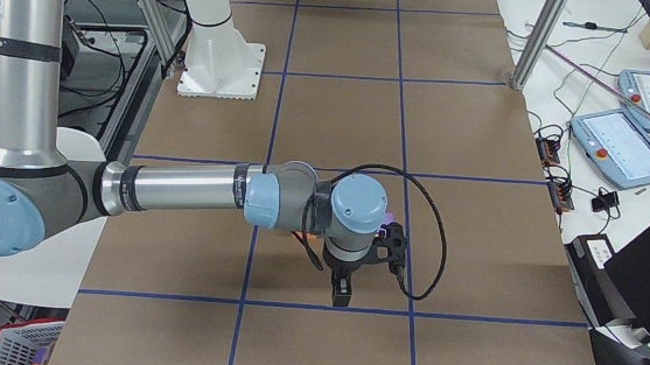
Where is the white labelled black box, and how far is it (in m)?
(588, 257), 1.134 m
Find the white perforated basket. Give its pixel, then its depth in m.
(15, 345), 1.642 m
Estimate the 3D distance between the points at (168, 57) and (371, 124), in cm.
69.9
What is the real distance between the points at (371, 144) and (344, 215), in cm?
76.5
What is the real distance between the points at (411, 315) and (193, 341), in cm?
50.1
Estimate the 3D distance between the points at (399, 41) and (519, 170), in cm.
65.6
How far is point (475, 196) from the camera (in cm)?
119.1
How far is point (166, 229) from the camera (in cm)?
113.2
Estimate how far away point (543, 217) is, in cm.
115.4
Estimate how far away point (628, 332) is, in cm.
107.4
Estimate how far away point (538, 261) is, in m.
1.08
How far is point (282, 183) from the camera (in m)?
0.59
